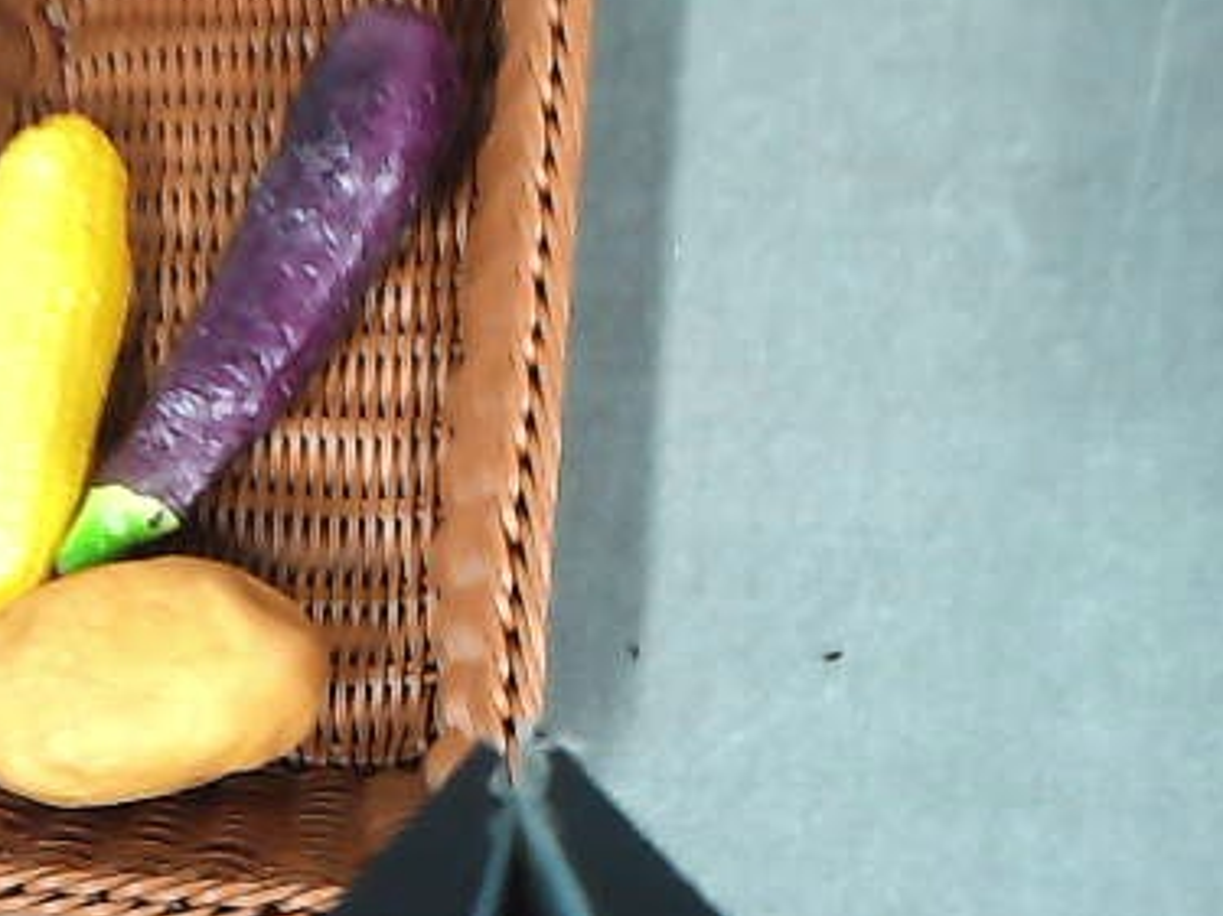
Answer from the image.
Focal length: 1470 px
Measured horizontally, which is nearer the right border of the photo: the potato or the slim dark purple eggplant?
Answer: the slim dark purple eggplant
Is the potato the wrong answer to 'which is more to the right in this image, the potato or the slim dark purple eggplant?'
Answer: yes
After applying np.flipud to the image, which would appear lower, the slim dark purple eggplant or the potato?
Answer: the slim dark purple eggplant
